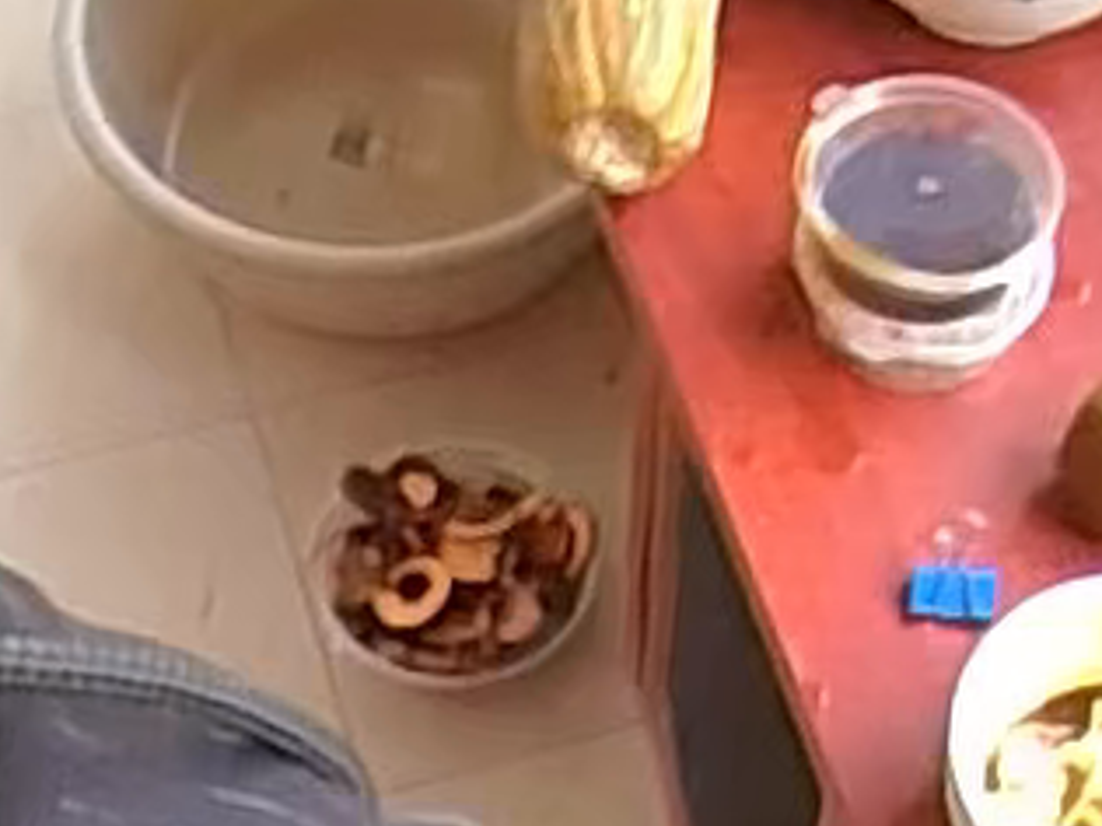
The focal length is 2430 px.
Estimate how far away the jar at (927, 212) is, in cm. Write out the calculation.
Opposite edges: (927, 74), (927, 387)
Physical span: about 9.6 cm
Span in the image = 387 - 74 = 313 px
Distance = focal length * physical span / span in the image = 2430 * 9.6 / 313 = 74.5 cm
